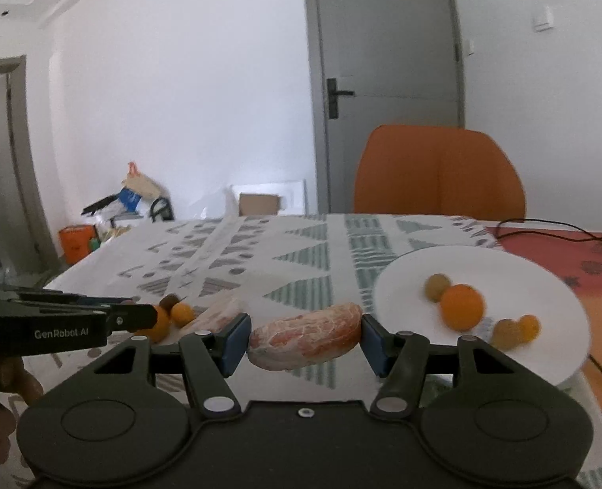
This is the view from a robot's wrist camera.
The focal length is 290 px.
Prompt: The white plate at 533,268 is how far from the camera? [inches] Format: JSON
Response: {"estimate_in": 9.4}

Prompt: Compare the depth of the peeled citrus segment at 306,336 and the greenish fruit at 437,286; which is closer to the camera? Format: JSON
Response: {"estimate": "peeled citrus segment"}

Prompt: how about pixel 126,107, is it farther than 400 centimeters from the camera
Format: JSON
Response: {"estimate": false}

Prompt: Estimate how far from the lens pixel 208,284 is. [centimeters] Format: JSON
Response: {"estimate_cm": 33.3}

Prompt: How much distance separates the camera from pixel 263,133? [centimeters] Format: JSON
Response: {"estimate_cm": 164.2}

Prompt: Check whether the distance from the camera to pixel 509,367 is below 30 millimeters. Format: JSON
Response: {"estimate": false}

